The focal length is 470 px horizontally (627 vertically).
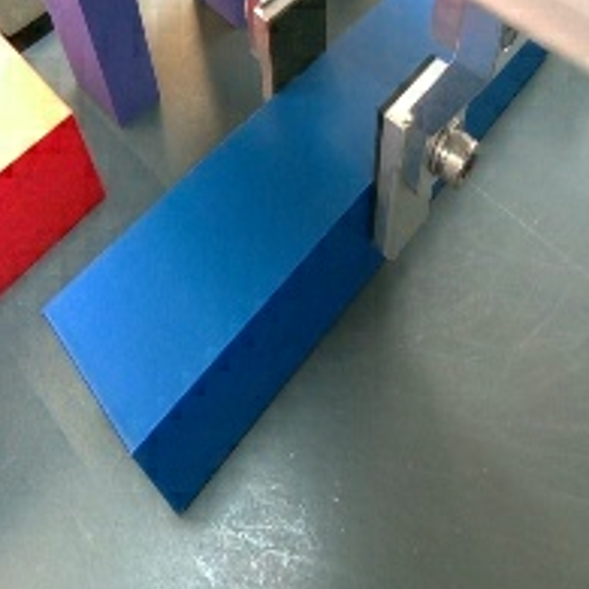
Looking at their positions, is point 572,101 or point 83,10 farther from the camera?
point 572,101

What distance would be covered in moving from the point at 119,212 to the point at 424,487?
0.122 meters

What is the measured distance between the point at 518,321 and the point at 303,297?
0.074m

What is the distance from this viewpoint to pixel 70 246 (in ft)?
0.536

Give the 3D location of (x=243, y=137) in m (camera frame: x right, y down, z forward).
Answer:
(-0.014, -0.032, 0.129)

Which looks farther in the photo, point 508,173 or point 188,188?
point 508,173

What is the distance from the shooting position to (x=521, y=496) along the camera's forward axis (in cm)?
12.6

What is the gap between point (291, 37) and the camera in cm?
13.4

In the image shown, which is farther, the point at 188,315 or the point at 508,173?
the point at 508,173

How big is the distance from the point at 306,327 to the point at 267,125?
0.043 m

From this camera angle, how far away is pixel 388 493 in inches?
5.03

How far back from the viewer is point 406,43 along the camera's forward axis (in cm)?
14.3

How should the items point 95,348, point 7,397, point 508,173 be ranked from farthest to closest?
point 508,173, point 7,397, point 95,348

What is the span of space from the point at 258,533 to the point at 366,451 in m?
0.034

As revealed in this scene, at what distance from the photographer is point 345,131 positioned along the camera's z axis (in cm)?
12.8

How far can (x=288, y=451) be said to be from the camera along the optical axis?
13.3 centimetres

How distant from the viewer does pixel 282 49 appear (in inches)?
5.26

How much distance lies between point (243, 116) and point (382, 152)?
88mm

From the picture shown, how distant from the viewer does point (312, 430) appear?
13.6 cm

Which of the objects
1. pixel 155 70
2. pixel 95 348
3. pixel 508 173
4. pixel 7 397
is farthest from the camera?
pixel 155 70

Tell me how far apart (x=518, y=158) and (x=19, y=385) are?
0.180 meters

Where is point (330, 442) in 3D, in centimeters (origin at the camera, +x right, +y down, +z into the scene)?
(1.0, 3.1, 13.4)

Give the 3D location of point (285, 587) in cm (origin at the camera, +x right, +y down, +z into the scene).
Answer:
(-0.2, 5.5, 12.0)
